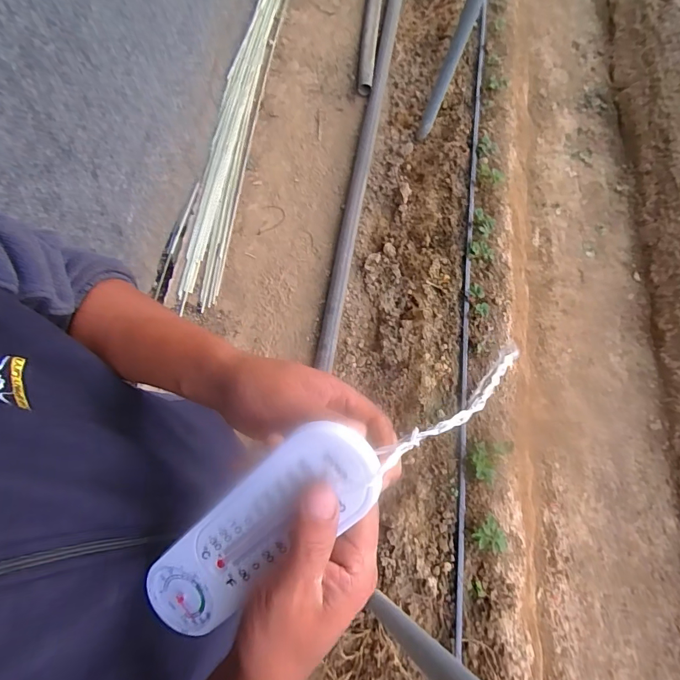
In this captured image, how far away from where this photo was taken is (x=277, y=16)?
7.169ft

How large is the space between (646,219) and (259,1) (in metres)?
2.295

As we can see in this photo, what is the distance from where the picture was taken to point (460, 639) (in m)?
1.257

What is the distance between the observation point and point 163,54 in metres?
1.491

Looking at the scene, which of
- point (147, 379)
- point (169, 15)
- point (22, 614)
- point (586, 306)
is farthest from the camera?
point (586, 306)

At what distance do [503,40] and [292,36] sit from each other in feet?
3.538

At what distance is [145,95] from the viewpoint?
1.437m

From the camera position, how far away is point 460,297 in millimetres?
1598

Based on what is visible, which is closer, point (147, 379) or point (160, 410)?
point (147, 379)

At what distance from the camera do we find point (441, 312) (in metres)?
1.569

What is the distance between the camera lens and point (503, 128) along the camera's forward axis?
6.492 ft

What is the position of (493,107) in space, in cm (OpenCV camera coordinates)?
(72.7, -110.2, 198.7)

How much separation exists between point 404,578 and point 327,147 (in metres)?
1.839

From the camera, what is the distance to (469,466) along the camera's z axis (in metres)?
1.400

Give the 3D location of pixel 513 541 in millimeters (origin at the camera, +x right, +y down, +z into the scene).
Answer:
(558, 648, 1346)

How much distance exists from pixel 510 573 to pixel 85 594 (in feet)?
4.494

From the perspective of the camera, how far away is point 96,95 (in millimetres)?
1187

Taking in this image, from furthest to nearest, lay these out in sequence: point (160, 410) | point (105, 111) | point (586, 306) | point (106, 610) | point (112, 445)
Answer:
1. point (586, 306)
2. point (105, 111)
3. point (160, 410)
4. point (112, 445)
5. point (106, 610)

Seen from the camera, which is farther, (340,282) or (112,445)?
(340,282)

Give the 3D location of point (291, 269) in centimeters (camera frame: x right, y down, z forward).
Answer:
(-20.5, -29.9, 178.2)

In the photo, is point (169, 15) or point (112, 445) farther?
point (169, 15)

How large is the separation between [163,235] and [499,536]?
5.433 feet

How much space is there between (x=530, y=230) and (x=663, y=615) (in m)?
1.735
